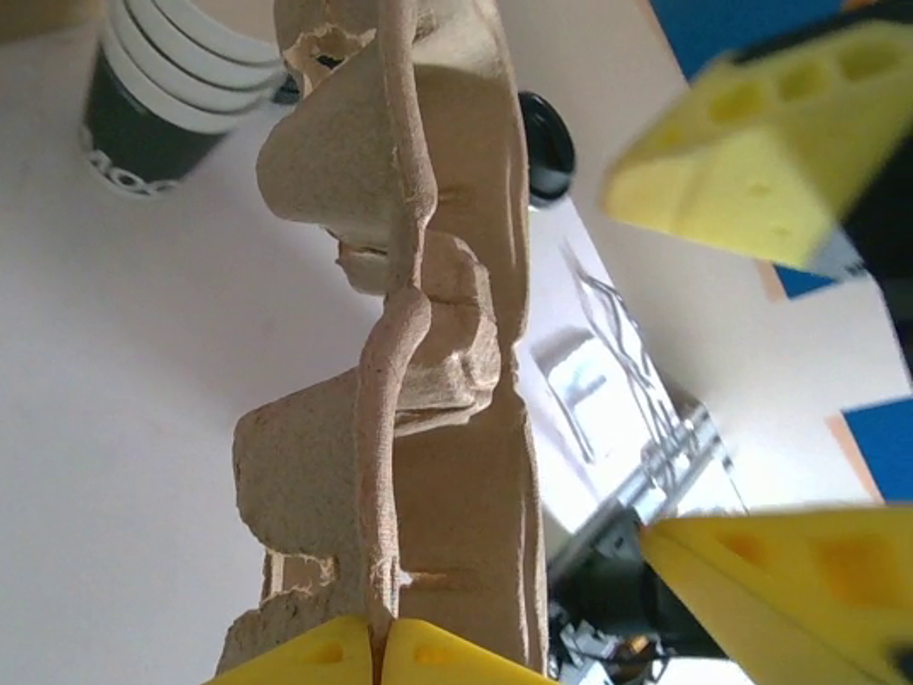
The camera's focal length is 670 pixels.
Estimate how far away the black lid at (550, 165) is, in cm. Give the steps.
True span ≈ 7.3 cm
Edges: (543, 99), (555, 201)
Span in pixels = √((555 − 543)² + (201 − 99)²) = 103 px
Depth = focal length × true span ÷ span in pixels = 670 × 7.3 ÷ 103 = 47.5 cm
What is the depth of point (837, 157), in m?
0.140
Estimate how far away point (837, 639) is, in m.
0.093
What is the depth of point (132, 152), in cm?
35.9
